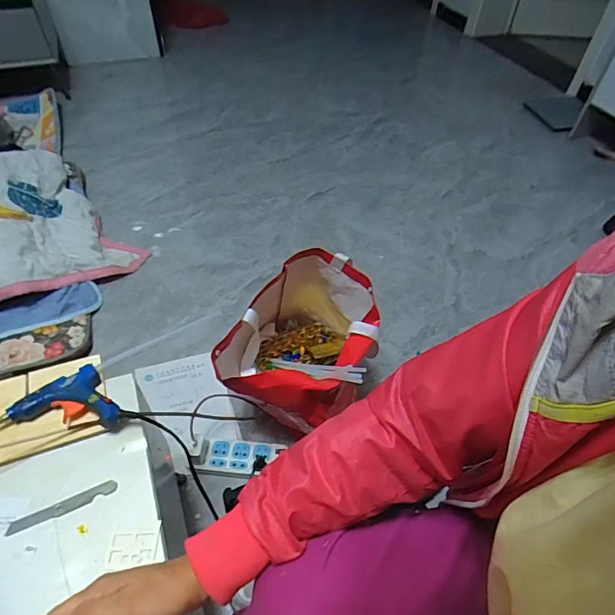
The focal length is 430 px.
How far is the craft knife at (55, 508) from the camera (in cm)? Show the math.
Opposite edges: (5, 533), (117, 484)
Real size across the line of sight: about 13.6 cm
Size in pixels = sqrt((117 - 5)^2 + (533 - 484)^2) = 122 px
Distance from the camera = focal length * real size / size in pixels = 430 * 13.6 / 122 = 47.9 cm
